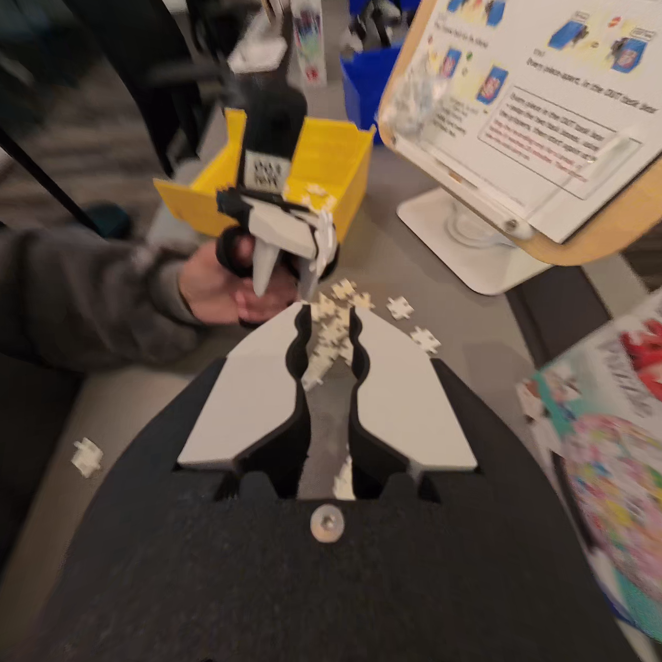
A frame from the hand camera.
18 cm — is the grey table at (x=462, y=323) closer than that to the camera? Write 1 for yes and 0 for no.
0
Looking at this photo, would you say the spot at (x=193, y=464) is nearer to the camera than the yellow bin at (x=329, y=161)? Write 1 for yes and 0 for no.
1
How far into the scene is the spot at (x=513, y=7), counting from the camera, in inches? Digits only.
10.2
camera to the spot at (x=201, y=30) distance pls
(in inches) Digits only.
59.9
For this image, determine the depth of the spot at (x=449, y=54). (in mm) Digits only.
308
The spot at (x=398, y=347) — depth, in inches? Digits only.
3.9
